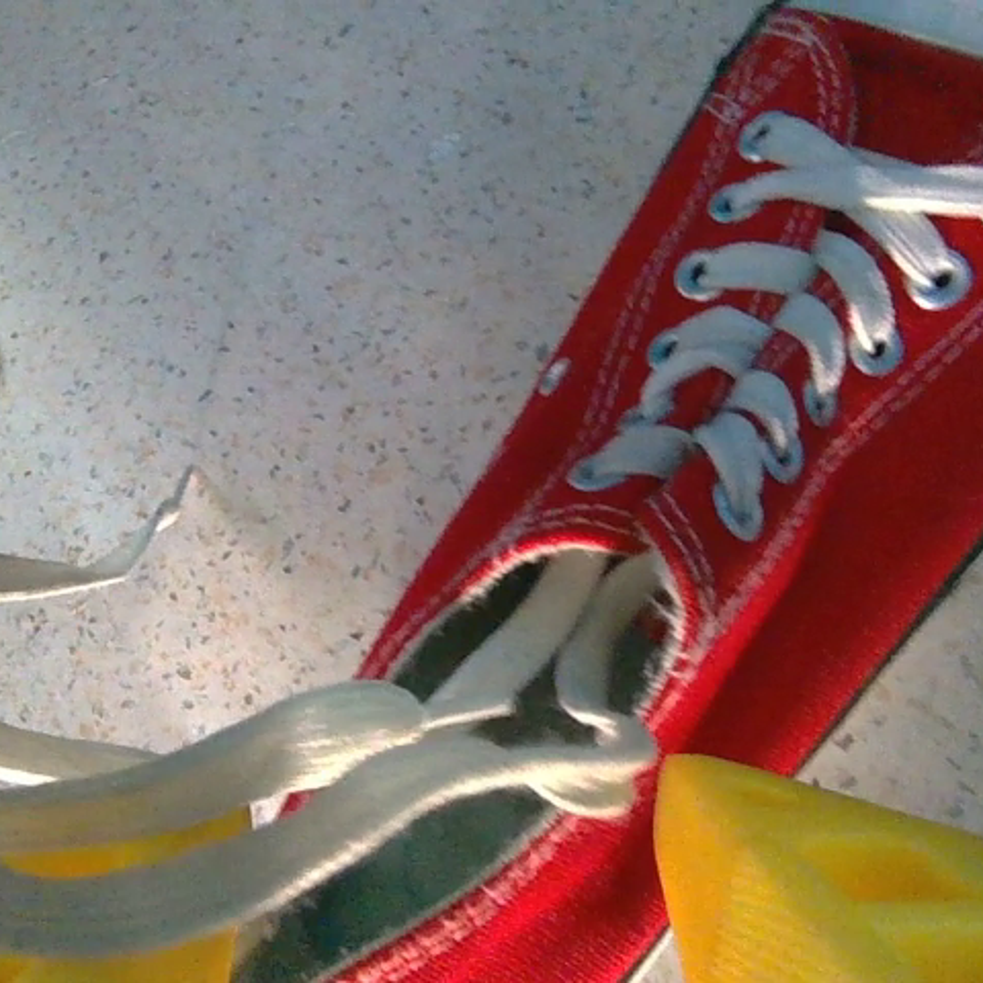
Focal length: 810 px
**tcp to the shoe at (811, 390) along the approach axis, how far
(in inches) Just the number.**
1.9

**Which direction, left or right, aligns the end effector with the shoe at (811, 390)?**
right

